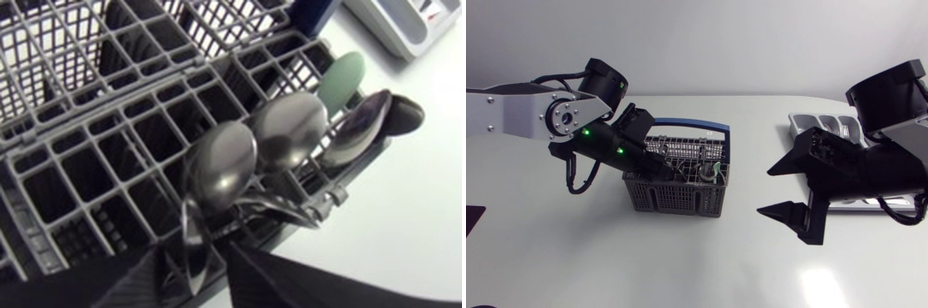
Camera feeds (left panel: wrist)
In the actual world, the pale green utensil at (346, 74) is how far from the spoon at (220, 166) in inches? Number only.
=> 2.8
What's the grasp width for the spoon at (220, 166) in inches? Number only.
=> 0.8
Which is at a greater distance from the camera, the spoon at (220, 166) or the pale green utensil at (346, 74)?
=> pale green utensil
